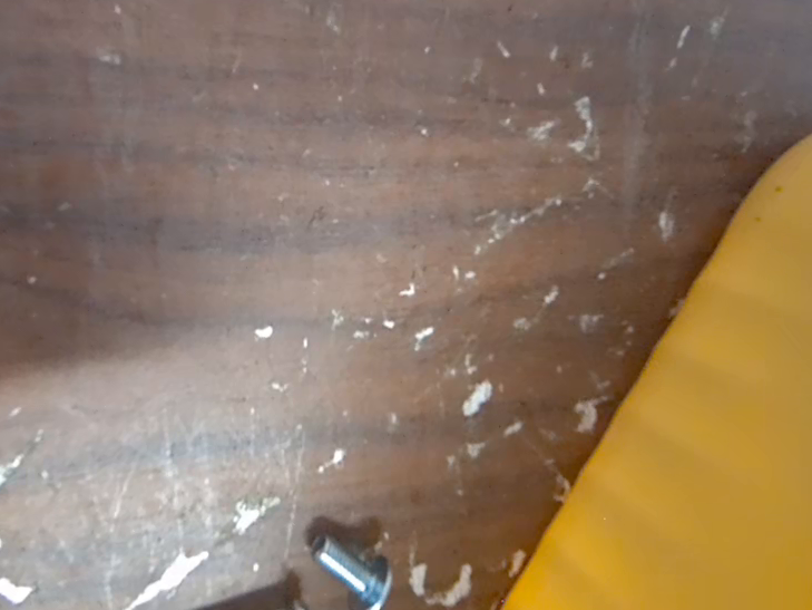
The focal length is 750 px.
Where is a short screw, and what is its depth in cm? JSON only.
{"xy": [364, 571], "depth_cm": 14.6}
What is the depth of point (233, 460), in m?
0.137
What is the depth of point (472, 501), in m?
0.162
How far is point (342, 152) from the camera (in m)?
0.131
